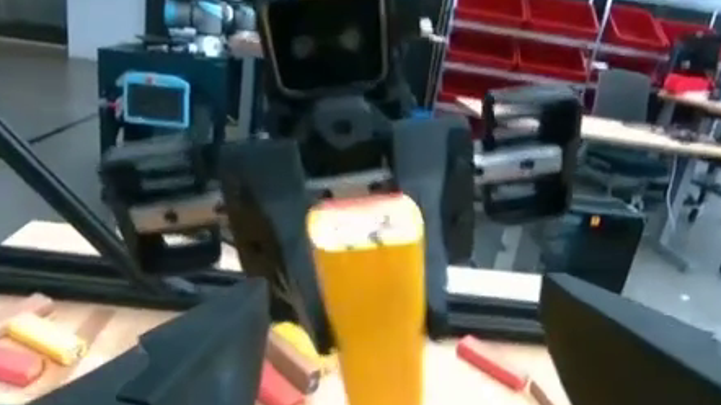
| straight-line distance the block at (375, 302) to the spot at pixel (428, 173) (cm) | 7.1 |
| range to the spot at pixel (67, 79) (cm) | 505.4 |
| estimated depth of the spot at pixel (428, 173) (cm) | 17.9 |
